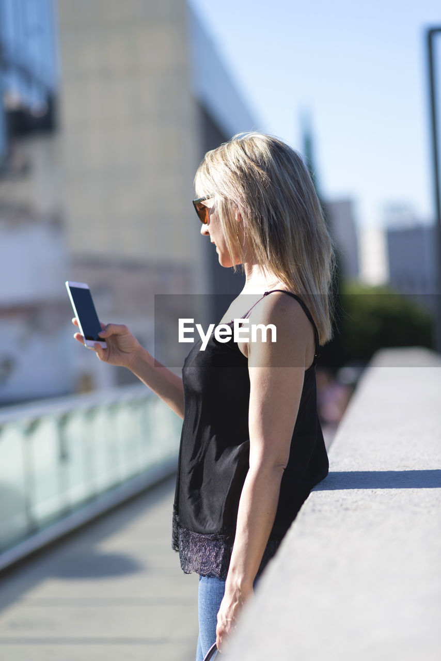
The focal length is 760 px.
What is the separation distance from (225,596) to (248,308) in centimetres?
68

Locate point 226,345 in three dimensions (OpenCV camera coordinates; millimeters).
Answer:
(14, 37, 1858)

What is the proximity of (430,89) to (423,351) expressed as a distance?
8792 mm

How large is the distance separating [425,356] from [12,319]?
1236cm

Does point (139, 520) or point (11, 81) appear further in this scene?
point (11, 81)

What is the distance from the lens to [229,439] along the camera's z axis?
1904 mm

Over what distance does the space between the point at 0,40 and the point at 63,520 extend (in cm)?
1672

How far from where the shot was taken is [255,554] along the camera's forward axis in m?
1.72

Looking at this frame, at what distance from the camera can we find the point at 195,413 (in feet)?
6.36

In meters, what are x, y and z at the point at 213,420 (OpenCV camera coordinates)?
(-0.02, 0.22, 1.91)

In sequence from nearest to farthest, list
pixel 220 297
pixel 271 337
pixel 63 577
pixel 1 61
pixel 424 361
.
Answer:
pixel 271 337 < pixel 63 577 < pixel 424 361 < pixel 1 61 < pixel 220 297

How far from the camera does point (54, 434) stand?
23.6 ft

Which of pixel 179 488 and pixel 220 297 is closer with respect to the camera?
pixel 179 488

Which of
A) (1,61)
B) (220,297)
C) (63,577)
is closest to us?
(63,577)

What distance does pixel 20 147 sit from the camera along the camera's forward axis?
73.5 ft

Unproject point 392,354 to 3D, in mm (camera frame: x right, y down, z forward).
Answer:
(3541, 495, 15727)

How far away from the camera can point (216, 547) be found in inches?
73.5

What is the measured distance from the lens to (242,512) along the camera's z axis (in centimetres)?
173

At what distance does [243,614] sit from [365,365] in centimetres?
3421

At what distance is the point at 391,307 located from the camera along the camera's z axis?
44.1 m

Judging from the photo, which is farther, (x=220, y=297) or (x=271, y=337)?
(x=220, y=297)

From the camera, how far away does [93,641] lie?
4605mm

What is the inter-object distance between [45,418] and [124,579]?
180 centimetres
